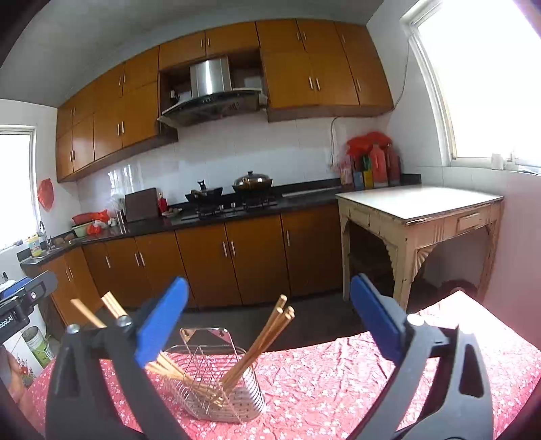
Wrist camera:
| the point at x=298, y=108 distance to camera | 5 feet. |
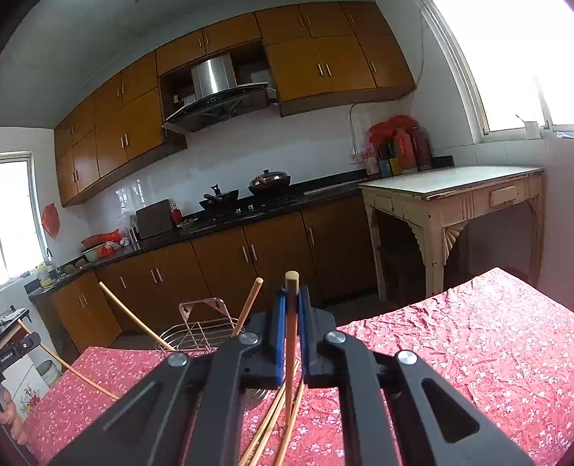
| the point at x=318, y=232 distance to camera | 5 feet. |
